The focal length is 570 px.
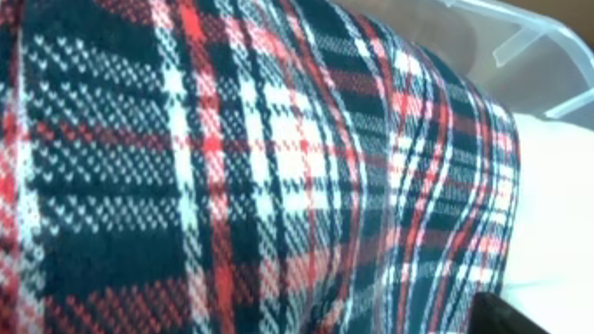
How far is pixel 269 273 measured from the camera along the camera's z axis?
0.079m

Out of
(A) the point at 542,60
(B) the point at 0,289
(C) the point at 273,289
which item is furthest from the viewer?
(A) the point at 542,60

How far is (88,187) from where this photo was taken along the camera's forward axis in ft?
0.206

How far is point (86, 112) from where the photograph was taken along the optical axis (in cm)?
6.4

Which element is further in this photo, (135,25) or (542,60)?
(542,60)

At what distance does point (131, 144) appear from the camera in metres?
0.067

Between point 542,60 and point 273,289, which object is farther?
point 542,60

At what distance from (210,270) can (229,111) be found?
0.021 metres

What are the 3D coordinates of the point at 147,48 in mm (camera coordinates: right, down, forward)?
(-19, -15, 71)

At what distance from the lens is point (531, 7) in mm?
510

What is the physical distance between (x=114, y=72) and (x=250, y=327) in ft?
0.123

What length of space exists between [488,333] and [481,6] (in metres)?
0.156

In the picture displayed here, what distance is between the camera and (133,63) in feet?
0.226

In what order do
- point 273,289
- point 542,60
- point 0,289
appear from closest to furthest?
point 0,289, point 273,289, point 542,60

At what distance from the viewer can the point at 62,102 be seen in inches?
2.43

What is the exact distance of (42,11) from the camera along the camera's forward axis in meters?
0.062

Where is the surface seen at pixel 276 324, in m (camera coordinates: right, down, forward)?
(-0.003, 0.021, 0.080)

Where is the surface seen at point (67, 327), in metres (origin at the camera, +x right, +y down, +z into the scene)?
(-0.024, 0.017, 0.061)

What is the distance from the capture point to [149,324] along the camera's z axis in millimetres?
67
